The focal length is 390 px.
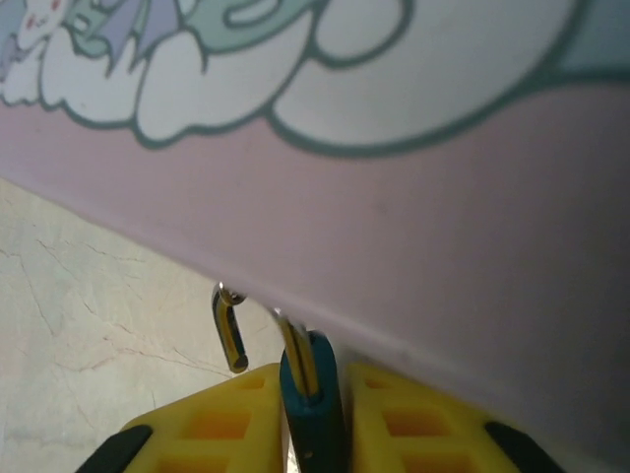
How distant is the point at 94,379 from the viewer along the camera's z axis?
0.489 feet

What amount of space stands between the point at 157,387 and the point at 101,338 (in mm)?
39

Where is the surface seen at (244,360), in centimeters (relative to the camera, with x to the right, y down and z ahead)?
(-1.8, 3.3, 10.3)

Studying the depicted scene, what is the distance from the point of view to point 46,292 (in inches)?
7.12

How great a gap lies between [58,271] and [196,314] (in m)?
0.094

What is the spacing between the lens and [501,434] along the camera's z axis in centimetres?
6.0

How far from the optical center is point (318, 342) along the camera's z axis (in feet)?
0.223

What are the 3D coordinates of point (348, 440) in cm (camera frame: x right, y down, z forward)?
(0.7, 3.9, 7.4)

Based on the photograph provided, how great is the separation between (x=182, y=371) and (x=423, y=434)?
86mm

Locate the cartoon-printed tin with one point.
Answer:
(394, 197)

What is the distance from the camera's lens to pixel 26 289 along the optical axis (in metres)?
0.191

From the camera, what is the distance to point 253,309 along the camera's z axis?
0.118 meters

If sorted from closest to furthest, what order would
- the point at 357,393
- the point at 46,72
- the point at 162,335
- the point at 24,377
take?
the point at 46,72 < the point at 357,393 < the point at 162,335 < the point at 24,377

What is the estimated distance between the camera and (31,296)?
187 mm

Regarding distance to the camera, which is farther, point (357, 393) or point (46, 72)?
point (357, 393)

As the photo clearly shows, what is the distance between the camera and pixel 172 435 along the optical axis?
62mm

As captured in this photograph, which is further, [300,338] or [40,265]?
[40,265]
